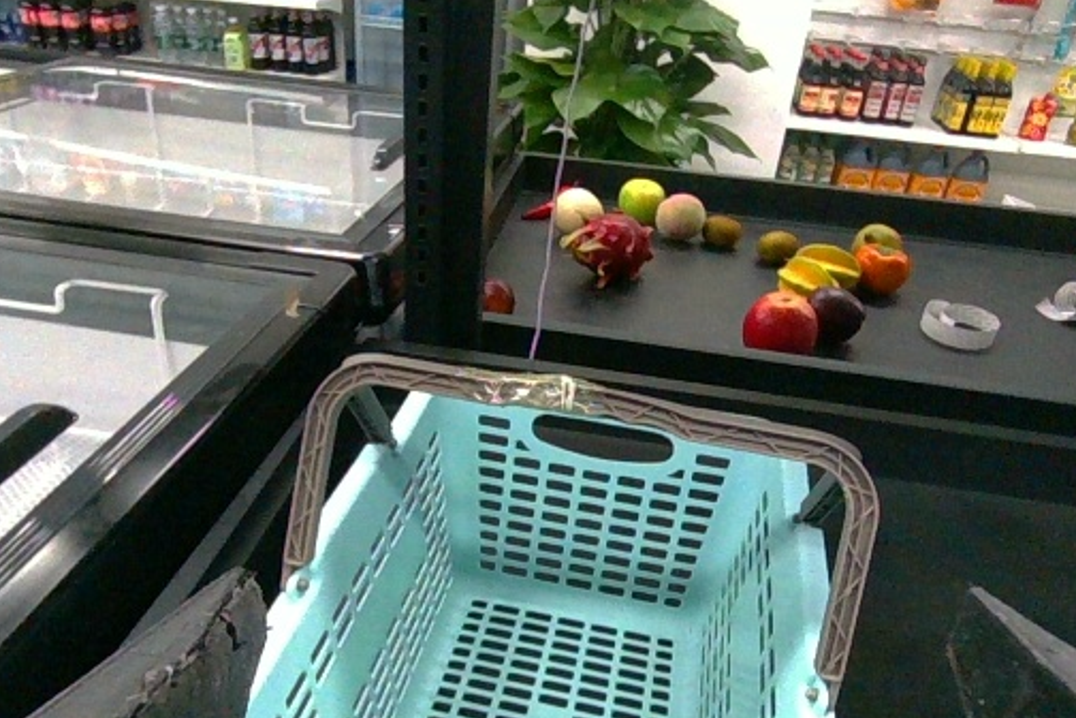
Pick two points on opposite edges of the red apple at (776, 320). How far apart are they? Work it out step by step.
Real span ≈ 9.1 cm
Edge pixels: (746, 317), (816, 325)
Span in pixels = √((816 − 746)² + (325 − 317)²) = 70 px
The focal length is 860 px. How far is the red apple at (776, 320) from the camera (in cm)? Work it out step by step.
Depth = focal length × real span / span in pixels = 860 × 9.1 / 70 = 111.8 cm
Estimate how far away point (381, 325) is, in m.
0.998
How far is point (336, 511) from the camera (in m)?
0.500
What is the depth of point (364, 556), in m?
0.532
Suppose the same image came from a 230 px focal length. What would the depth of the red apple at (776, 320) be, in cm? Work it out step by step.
Depth = focal length × real span / span in pixels = 230 × 9.1 / 70 = 29.9 cm
